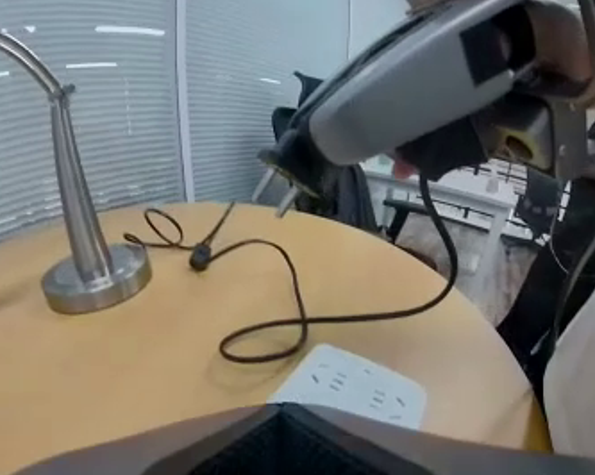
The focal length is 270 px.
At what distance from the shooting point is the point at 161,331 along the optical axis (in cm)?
24.1

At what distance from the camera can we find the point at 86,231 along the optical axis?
272mm

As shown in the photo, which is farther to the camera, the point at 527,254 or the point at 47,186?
the point at 527,254

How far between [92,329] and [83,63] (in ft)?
2.456

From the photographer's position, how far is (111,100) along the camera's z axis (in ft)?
2.114

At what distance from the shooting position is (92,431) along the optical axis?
130 mm

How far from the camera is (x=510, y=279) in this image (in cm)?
203.3

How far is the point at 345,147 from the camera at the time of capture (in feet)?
0.305

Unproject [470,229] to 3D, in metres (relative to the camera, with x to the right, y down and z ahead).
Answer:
(2.295, -0.154, 3.288)

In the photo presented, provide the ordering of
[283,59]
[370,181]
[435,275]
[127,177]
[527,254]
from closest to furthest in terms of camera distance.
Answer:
[435,275] < [127,177] < [283,59] < [370,181] < [527,254]

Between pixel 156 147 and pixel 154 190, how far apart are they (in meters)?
0.141

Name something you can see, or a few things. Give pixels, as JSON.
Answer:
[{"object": "cord", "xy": [283, 329]}]

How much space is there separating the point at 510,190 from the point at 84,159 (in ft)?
6.665

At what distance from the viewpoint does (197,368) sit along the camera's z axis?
0.656 ft

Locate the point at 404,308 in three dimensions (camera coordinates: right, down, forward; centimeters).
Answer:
(13.0, 8.2, 30.5)

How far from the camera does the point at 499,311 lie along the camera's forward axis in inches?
62.67

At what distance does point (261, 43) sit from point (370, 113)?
3.944 ft

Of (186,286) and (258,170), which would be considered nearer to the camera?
(186,286)
